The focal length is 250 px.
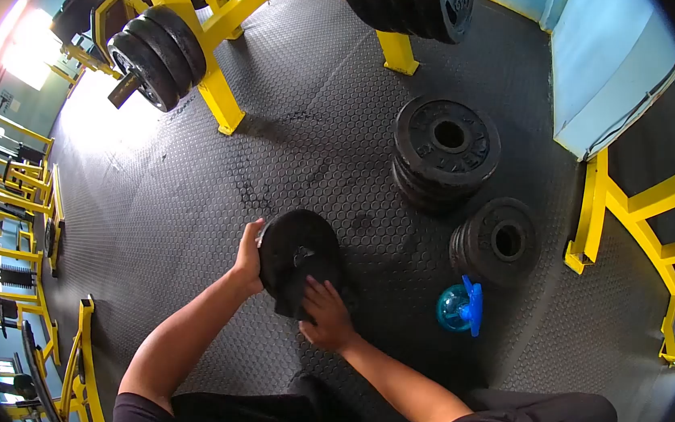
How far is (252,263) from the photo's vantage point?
1.258ft

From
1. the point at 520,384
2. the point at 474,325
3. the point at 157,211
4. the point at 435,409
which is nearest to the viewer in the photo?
the point at 435,409

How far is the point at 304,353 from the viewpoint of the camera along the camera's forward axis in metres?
0.517

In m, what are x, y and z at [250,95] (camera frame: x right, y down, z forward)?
(-0.278, -0.374, 0.707)

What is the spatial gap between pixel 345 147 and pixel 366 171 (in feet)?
0.276

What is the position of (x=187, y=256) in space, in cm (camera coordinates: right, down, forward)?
(-44.6, 13.0, 63.2)

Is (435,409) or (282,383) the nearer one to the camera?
(435,409)

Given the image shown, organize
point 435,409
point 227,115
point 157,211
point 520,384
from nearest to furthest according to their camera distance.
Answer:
point 435,409 < point 520,384 < point 227,115 < point 157,211

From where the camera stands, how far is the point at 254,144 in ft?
2.164

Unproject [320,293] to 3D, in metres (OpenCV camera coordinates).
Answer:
(-0.032, 0.157, 0.458)

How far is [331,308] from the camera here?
17.35 inches

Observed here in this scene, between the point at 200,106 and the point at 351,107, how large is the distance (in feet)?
1.833

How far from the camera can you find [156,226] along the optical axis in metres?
0.683

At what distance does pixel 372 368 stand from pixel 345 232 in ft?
0.979

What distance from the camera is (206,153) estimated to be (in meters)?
0.690

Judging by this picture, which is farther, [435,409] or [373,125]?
[373,125]

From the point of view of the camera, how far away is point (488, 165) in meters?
0.345

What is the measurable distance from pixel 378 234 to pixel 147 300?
0.790 m

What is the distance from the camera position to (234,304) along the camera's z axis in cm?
34.7

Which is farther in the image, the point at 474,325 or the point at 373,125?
the point at 373,125

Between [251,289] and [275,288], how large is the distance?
0.054 metres

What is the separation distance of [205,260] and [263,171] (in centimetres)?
29.6

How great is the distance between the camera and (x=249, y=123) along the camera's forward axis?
684 millimetres
